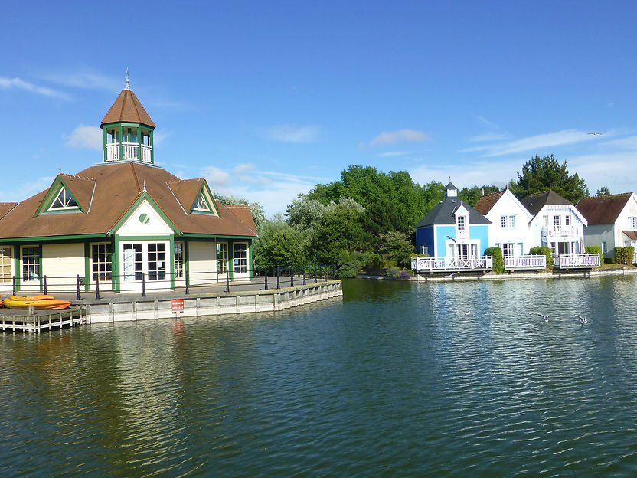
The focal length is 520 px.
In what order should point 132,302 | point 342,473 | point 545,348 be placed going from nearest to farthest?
1. point 342,473
2. point 545,348
3. point 132,302

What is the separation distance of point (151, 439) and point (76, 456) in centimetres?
136

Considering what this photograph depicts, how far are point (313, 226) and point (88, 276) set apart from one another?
33.3 metres

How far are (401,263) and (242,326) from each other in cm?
3490

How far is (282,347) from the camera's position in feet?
63.1

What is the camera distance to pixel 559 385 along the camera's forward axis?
13.4 m

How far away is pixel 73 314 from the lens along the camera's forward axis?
24.9m

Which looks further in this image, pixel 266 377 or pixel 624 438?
pixel 266 377

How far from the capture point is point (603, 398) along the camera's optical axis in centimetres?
1226

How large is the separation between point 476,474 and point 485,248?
48367 millimetres

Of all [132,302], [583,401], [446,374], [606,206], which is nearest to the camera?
[583,401]

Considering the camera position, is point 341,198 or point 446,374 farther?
point 341,198

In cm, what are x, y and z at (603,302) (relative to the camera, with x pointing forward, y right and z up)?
(3012, 1660, -368)

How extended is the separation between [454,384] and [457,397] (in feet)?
3.41

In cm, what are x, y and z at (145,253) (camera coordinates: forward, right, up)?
(3033, -1000, -86)

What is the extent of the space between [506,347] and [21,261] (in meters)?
29.0

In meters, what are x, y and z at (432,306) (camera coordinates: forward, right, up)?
(30.86, 6.79, -4.02)

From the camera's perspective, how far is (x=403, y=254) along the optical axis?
2173 inches

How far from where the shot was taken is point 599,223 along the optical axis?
60.7 metres

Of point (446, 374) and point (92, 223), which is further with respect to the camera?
point (92, 223)

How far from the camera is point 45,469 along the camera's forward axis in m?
9.41

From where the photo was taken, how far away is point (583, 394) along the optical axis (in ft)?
41.3

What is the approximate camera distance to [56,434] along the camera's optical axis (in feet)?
36.0
